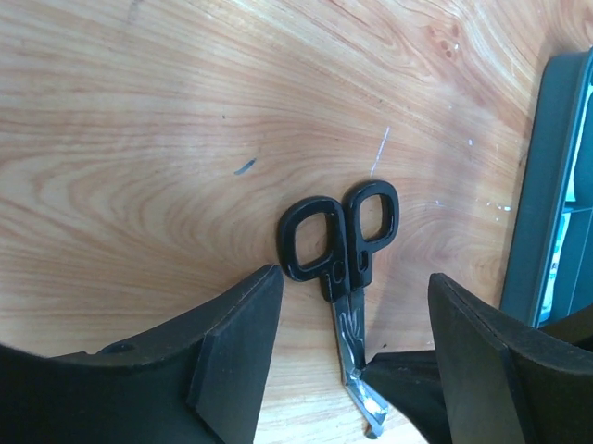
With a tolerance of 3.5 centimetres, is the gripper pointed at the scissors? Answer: Yes.
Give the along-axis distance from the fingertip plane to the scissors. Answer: 1.5 centimetres.
